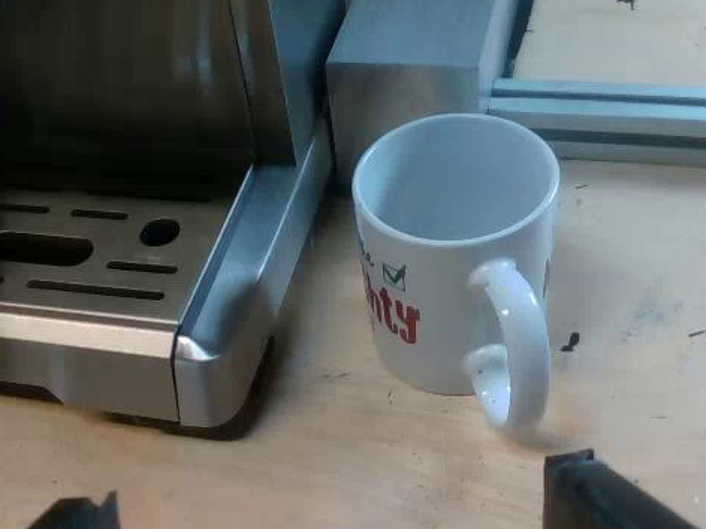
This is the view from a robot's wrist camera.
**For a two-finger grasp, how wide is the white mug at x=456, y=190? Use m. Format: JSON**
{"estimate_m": 0.077}

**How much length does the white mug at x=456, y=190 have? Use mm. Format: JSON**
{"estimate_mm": 120}

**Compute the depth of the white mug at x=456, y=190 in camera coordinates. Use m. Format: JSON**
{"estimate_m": 0.409}

